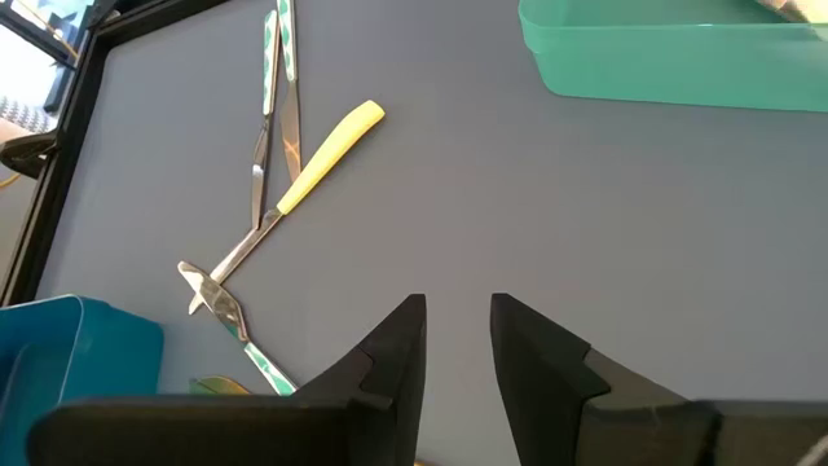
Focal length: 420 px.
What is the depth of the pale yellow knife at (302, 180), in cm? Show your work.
True size ≈ 18.8 cm
Edge pixels: (210, 276), (376, 104)
Size in the image = √((376 - 210)² + (276 - 104)²) = 239 px
Distance = focal length × true size / size in the image = 420 × 18.8 / 239 = 33.0 cm
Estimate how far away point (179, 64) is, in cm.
44.9
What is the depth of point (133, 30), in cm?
49.4
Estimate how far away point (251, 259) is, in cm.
32.5
